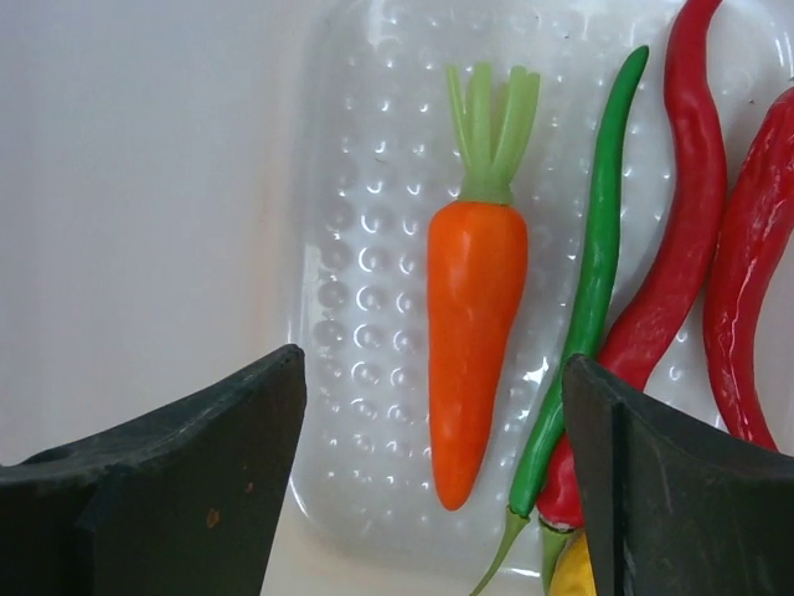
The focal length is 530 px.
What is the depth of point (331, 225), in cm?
24.5
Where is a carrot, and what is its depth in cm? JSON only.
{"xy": [479, 230], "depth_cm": 20.3}
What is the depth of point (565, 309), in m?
0.241
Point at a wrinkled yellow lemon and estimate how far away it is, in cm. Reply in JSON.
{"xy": [577, 568], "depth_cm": 22.3}
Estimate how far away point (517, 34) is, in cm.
22.6
